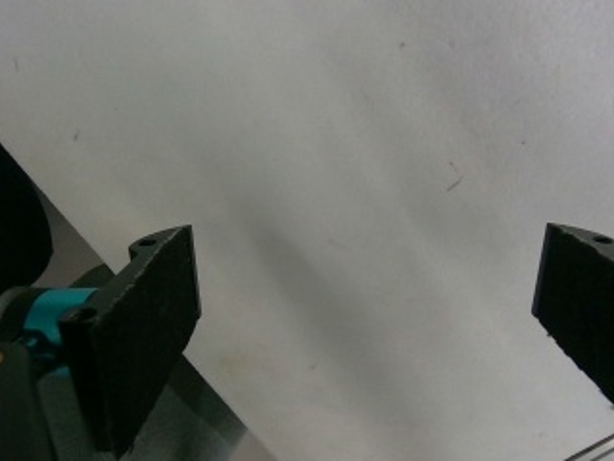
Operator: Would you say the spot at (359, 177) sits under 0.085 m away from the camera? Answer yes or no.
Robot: no
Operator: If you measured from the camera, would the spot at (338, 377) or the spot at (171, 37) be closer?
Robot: the spot at (171, 37)
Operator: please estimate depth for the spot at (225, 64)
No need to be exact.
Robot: about 0.12 m
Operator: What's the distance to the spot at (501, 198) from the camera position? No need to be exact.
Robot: about 0.13 m
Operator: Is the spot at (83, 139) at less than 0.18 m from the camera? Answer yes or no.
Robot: yes
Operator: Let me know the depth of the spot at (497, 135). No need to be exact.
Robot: about 0.12 m
